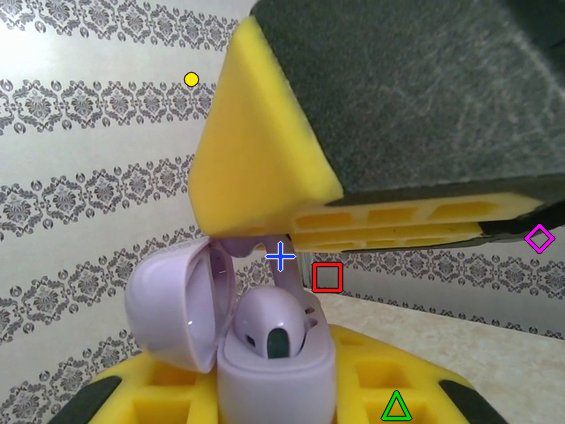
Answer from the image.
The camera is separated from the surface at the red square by 0.918 m.
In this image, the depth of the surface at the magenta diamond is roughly 0.592 m.
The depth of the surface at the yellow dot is 0.672 m.
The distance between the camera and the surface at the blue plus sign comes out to 0.076 m.
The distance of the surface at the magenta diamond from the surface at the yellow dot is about 0.694 m.
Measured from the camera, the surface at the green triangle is 0.058 m away.
